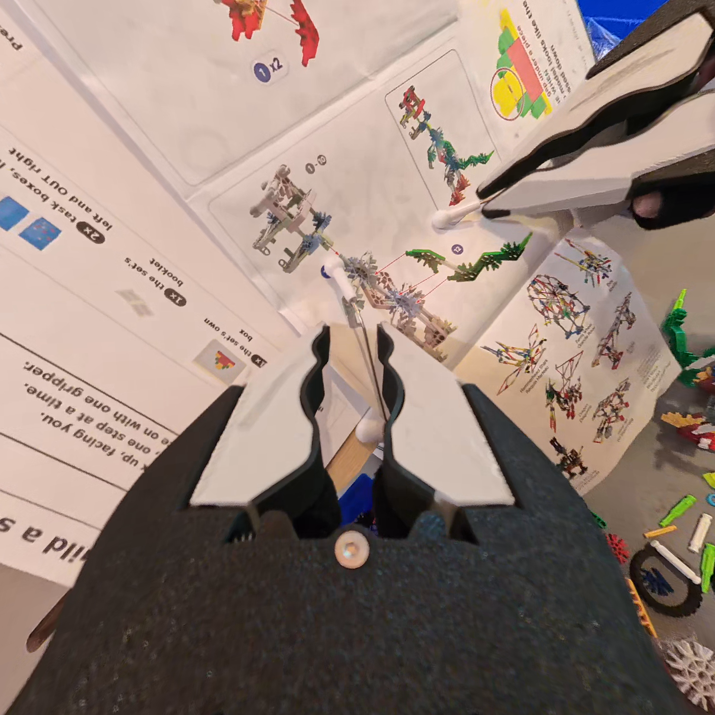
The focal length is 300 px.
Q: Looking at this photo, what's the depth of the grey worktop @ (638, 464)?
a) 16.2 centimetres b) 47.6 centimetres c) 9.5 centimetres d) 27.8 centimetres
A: d
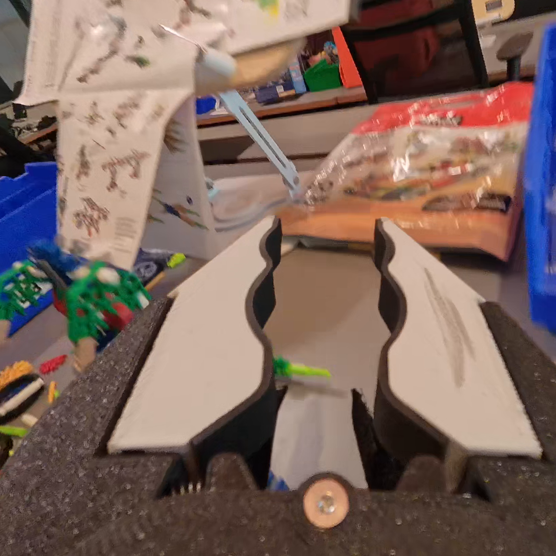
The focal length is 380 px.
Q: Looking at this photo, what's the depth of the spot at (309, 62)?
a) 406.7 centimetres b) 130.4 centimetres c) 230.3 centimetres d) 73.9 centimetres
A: c
